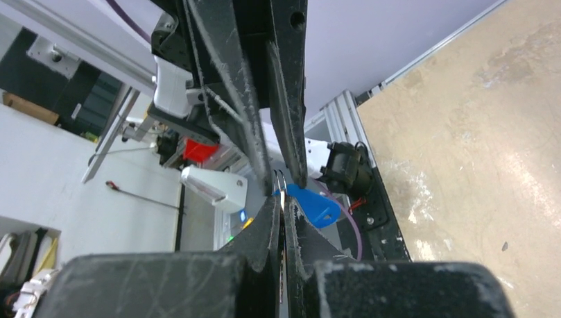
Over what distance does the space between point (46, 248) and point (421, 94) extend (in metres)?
2.512

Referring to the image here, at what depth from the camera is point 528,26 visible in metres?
0.553

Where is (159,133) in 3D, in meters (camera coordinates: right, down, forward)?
(-0.658, -0.137, 1.644)

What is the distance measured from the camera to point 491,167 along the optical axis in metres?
0.496

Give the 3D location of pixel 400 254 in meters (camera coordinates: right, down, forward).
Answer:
(0.219, 0.174, 0.541)

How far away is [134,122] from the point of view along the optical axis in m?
1.170

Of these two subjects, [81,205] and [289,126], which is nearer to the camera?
[289,126]

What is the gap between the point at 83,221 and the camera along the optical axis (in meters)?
2.329

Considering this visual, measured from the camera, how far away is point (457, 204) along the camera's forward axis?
20.09 inches

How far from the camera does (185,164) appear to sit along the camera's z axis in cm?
162.6

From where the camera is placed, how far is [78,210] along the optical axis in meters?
2.333

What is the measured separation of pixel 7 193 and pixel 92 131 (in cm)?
83.2

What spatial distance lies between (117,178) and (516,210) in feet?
9.594

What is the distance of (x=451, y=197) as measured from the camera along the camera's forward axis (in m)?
0.521

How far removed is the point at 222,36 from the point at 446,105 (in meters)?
0.593

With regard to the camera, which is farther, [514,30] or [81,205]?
[81,205]

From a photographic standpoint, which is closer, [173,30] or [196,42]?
[196,42]

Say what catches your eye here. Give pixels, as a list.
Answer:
- thin metal keyring (280,183)
